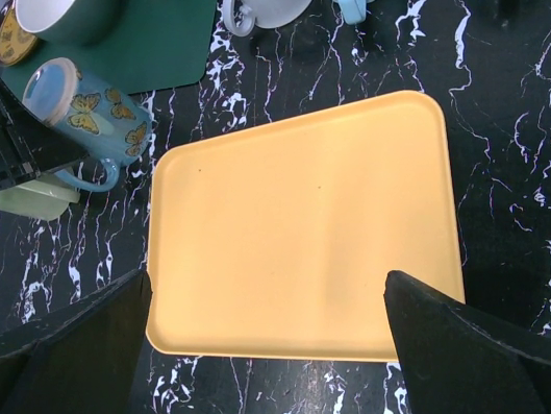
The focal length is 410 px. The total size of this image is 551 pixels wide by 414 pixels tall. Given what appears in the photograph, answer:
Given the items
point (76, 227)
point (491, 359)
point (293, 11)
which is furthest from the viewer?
point (76, 227)

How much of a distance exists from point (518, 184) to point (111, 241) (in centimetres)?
42.3

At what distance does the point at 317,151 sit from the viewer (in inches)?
15.20

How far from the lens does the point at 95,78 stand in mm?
432

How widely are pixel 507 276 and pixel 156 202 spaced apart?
34.7cm

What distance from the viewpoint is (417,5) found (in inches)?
14.92

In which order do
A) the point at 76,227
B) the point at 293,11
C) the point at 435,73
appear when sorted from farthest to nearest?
the point at 76,227 → the point at 293,11 → the point at 435,73

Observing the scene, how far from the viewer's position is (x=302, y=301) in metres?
0.356

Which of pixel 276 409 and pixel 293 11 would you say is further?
pixel 293 11

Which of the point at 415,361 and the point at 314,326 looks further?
the point at 314,326

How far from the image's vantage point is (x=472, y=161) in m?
0.324

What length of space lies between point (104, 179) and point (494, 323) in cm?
50.6

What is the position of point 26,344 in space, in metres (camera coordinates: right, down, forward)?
(-0.051, 0.028, 0.080)

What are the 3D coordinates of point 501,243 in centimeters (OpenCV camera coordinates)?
(16.7, 2.7, 30.1)

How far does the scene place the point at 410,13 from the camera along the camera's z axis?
380 millimetres

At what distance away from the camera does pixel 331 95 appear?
39.7 cm

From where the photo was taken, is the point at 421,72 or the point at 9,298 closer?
the point at 421,72

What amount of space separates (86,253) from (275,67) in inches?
12.55

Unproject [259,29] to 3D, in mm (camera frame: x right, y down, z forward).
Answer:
(-17, -195, 459)

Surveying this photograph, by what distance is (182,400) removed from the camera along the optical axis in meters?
0.390

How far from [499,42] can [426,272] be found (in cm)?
19.7

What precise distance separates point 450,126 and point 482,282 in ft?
0.419

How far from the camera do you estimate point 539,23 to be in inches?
12.90
